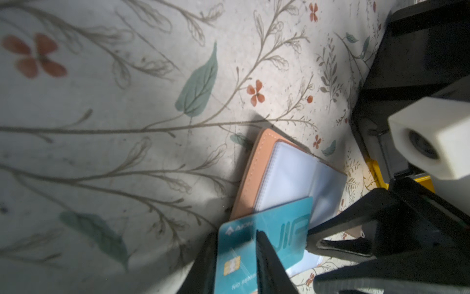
Operator: Is the teal credit card located at (280,223) out of reach for the gripper fingertips if they can only go 2.1 cm in a straight line? Yes or no?
Robot: yes
Operator: Is the holder located at (254,173) located left or right of the gripper in the camera view?
Robot: right
Operator: Along the gripper's pointing axis, does a displacement of 0.8 cm leave the fingertips short of the plane level with the holder located at (254,173)? Yes or no?
Robot: yes
Operator: Compared with the teal credit card located at (280,223), is the holder located at (254,173) down or up in the picture?
Robot: up
